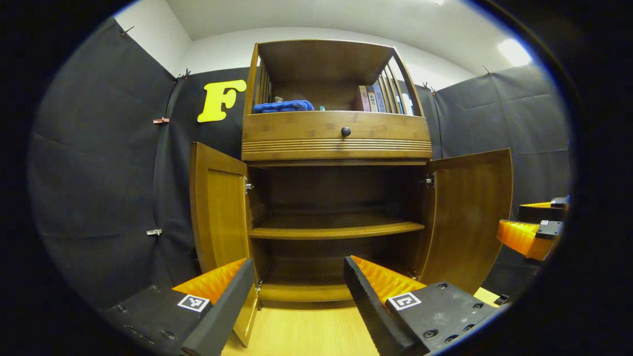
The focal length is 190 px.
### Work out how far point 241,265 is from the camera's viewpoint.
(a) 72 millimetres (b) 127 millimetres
b

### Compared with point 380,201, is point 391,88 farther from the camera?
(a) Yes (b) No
b

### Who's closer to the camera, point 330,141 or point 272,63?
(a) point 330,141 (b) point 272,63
a

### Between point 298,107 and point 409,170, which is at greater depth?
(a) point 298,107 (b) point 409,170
b

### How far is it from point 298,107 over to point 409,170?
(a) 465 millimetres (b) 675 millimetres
a

